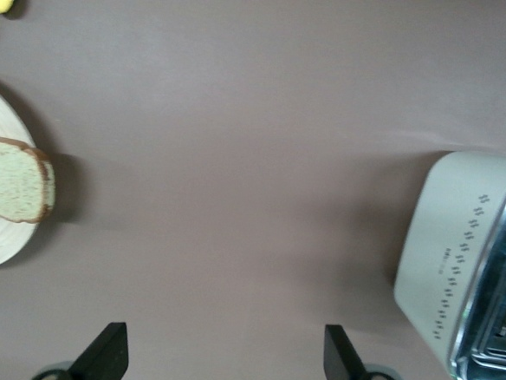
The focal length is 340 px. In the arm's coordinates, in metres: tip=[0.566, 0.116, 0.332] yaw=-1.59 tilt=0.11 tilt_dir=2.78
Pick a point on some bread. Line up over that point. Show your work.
Bread: at (12, 173)
Spot straight below the gripper: (249, 200)
Gap right in the image ≈ -0.315 m
Gap up in the image ≈ 0.045 m
Image right, in the arm's axes = (cos(yaw), sin(yaw)) = (cos(-1.59), sin(-1.59)) = (-0.019, -1.000)
Image up, in the arm's axes = (-sin(yaw), cos(yaw)) = (1.000, -0.019)
Move = gap right * image right + gap up * image up = -0.315 * (-0.019, -1.000) + 0.045 * (1.000, -0.019) = (0.051, 0.314) m
Goal = tip + move = (0.566, 0.116) + (0.051, 0.314) = (0.617, 0.430) m
Distance to move = sqrt(0.051^2 + 0.314^2) = 0.318 m
Lined up before the move (within 0.02 m)? 0.318 >= 0.02, so no
